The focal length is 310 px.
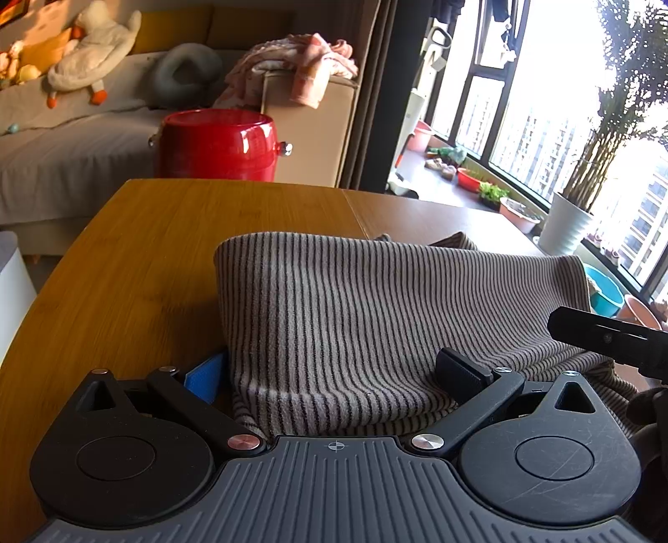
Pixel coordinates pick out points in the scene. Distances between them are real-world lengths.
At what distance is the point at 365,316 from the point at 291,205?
0.647 ft

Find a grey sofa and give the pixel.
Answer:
(63, 154)

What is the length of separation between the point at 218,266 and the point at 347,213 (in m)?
0.194

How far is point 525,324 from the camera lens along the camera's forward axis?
0.176m

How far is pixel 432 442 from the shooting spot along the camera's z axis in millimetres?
62

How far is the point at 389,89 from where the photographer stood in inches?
43.42

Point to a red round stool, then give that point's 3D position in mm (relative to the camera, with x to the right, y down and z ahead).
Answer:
[219, 144], at (-199, -227, 483)

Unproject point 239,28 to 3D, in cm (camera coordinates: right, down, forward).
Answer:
(-44.3, -114.5, 106.6)

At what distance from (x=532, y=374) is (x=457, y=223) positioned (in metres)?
0.256

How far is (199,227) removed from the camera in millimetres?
252

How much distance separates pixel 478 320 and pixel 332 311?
0.292 feet

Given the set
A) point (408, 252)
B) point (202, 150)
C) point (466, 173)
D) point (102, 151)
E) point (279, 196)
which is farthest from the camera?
point (466, 173)

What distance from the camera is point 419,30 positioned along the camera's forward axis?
3.230ft

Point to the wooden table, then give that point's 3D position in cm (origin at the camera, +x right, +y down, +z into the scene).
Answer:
[167, 250], at (-13.0, -1.9, 21.9)

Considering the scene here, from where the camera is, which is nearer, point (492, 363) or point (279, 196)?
point (492, 363)

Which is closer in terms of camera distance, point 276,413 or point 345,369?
point 276,413

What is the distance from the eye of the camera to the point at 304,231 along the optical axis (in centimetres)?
27.9

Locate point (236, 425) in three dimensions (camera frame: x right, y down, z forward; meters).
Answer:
(-0.024, 0.037, 0.068)

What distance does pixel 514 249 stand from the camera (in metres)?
0.347

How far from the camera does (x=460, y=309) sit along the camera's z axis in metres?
0.170
